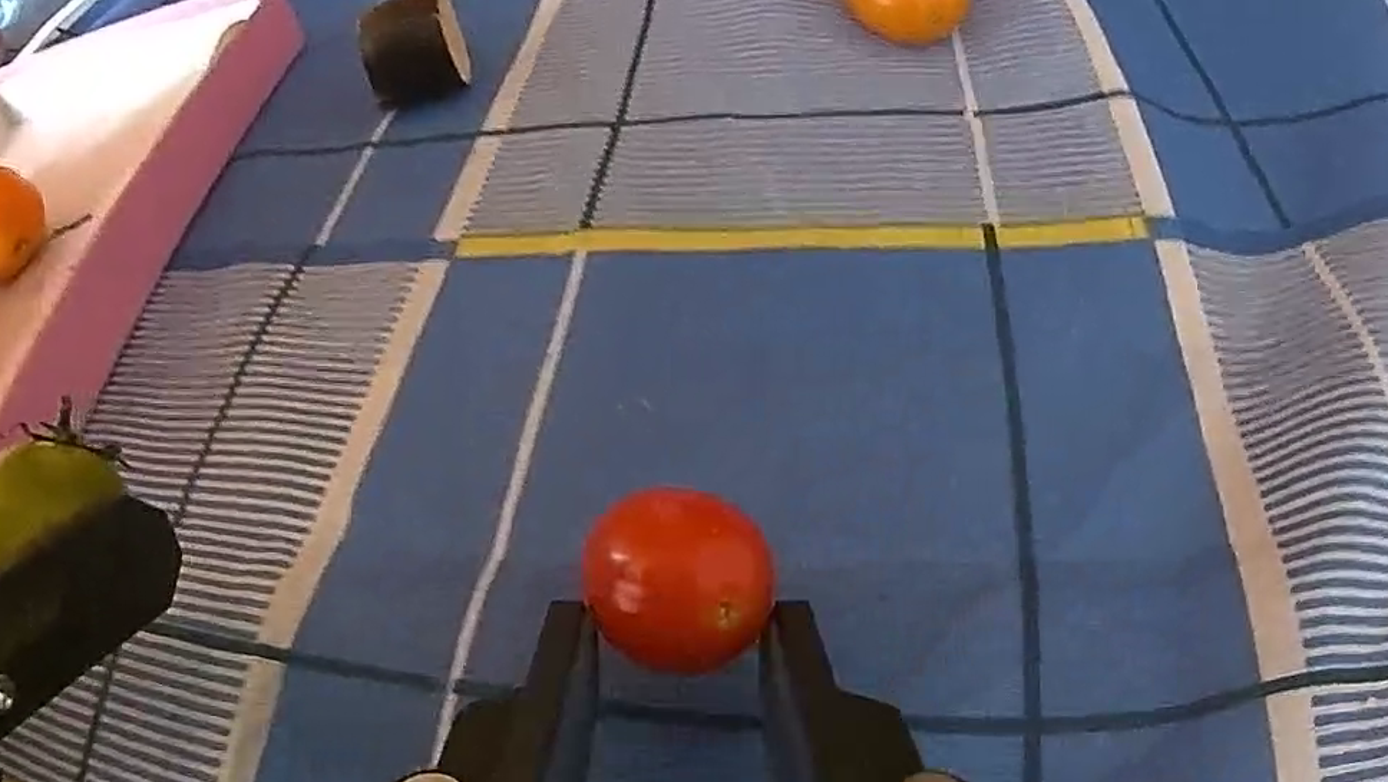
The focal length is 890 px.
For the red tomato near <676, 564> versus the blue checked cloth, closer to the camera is the red tomato.
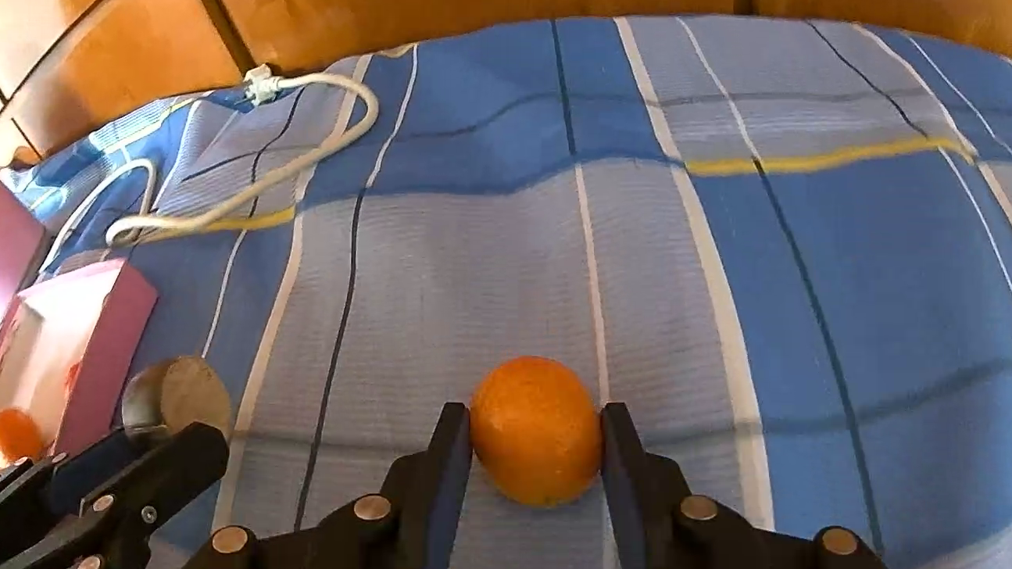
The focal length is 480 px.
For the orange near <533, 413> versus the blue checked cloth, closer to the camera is the orange.
